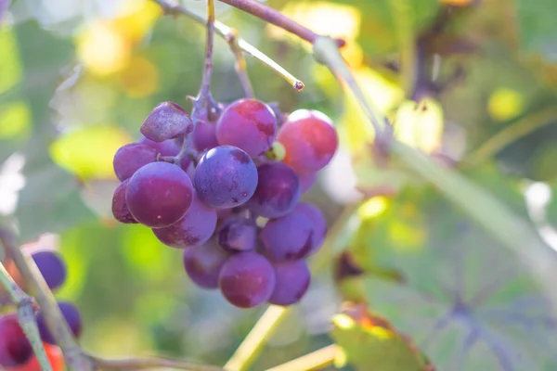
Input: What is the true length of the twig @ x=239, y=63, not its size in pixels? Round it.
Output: about 2 cm
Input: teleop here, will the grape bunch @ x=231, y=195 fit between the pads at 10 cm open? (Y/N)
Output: Y
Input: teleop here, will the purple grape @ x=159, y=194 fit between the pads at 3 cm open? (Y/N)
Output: Y
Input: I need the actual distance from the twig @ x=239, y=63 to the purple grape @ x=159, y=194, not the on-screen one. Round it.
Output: about 7 cm
